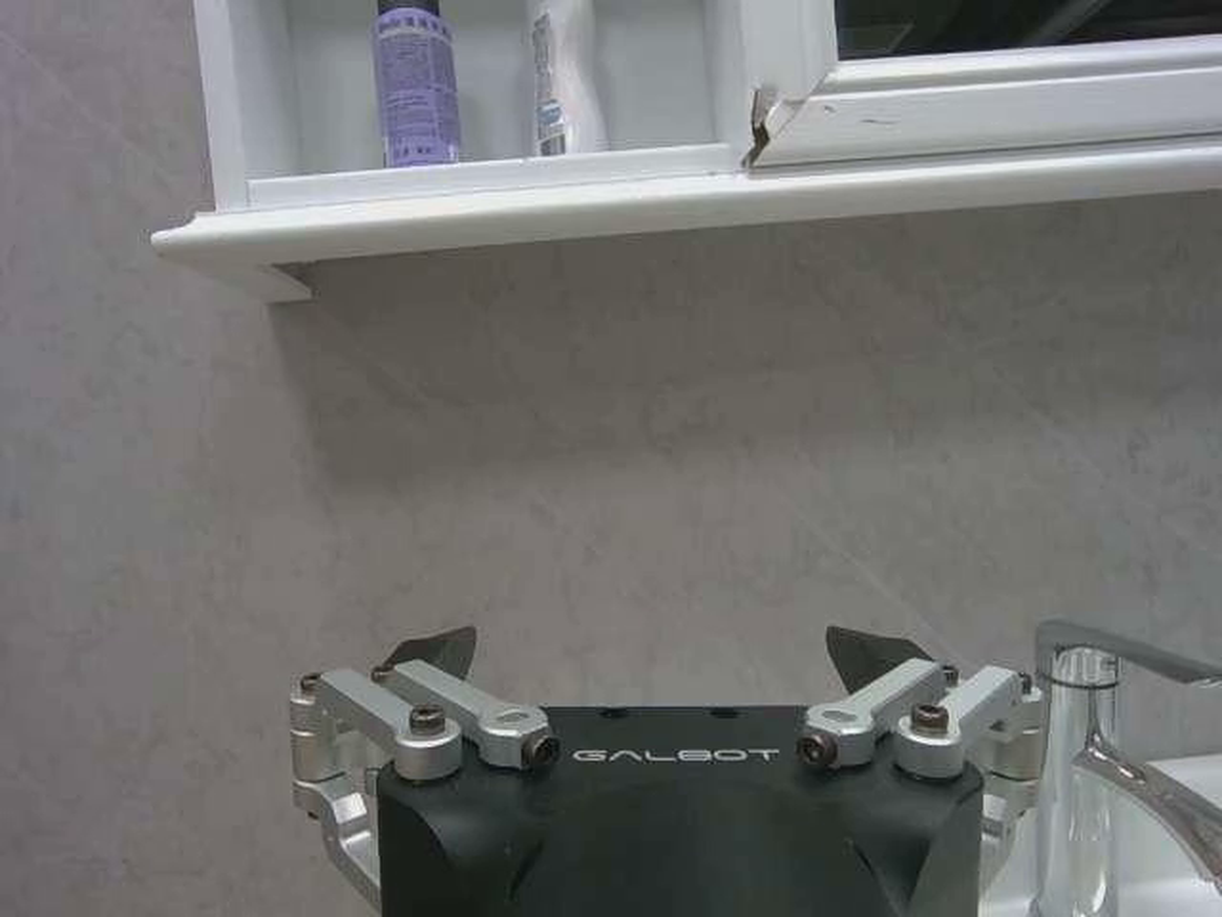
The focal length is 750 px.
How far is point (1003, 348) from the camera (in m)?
0.510
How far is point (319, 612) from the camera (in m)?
0.497
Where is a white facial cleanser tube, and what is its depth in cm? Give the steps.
Location: (569, 125)
Edges: (534, 78), (592, 75)
Size in pixels = √((592 - 534)² + (78 - 75)²) = 58 px
True size ≈ 3.4 cm
Distance = focal length × true size / size in pixels = 750 × 3.4 / 58 = 44.0 cm
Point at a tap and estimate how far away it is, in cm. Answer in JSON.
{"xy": [1089, 768], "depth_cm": 41.7}
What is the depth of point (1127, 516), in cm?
51.8
